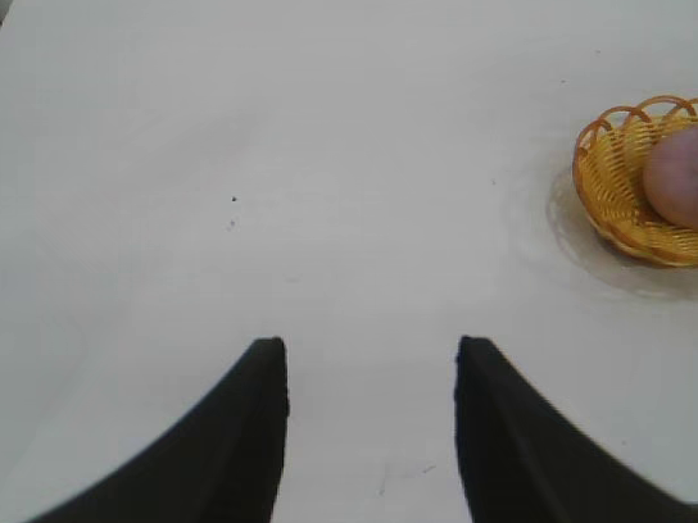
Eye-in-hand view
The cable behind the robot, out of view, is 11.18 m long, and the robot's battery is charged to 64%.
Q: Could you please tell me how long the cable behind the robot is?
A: The cable behind the robot is 11.18 m long.
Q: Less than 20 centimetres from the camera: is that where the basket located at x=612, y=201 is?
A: no
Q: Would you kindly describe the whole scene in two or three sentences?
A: A mostly bare, pale surface fills the view, with a few small dark specks and marks on it. At the right edge, partly cut off, is a yellow-brown woven basket holding a rounded, dull pink object. Two dark, blurry gripper fingers reach in from the bottom.
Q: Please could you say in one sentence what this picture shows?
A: The picture shows two dark gripper fingers over a pale surface, with a small woven basket holding a rounded pinkish object at the right edge.
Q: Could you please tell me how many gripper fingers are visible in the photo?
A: Two gripper fingers
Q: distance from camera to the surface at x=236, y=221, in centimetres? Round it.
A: about 45 centimetres
